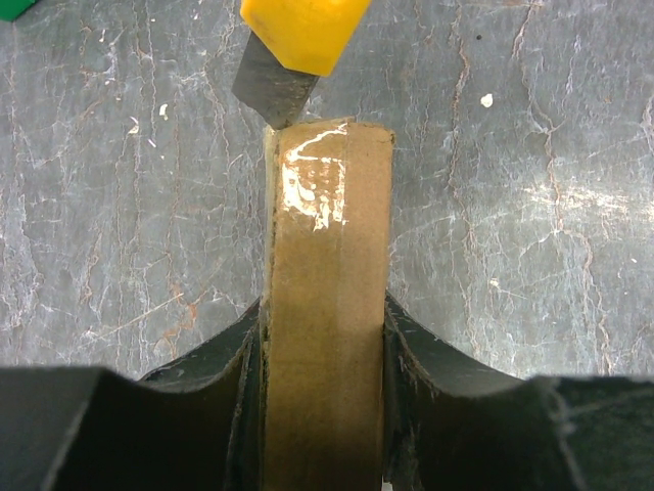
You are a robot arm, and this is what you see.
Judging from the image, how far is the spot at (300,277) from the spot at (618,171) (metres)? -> About 0.187 metres apart.
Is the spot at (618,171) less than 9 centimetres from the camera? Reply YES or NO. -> NO.
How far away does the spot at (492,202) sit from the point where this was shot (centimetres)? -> The spot at (492,202) sits about 21.4 centimetres away.
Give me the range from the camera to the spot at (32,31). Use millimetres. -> Looks like 295 millimetres.
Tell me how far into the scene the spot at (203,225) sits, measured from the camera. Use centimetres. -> The depth is 25.5 centimetres.
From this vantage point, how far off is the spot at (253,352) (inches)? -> It's about 3.6 inches away.
